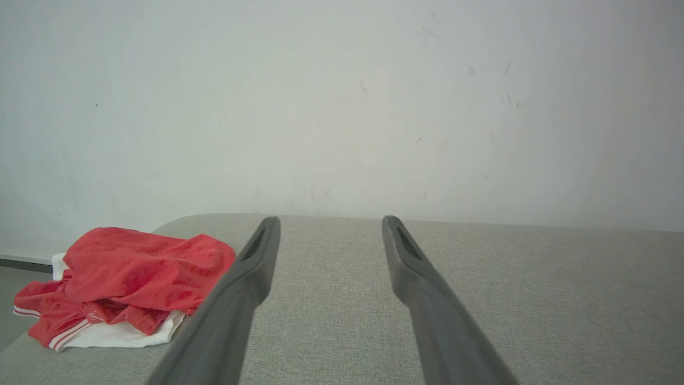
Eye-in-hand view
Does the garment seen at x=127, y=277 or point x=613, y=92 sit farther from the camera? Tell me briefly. Looks like point x=613, y=92.
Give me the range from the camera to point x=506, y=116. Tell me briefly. Estimated at 513 mm.
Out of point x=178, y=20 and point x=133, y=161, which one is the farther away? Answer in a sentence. It would be point x=133, y=161.
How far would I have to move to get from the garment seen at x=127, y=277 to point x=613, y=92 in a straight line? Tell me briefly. ~811 mm
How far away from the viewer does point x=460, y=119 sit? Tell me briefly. Depth: 526 mm.
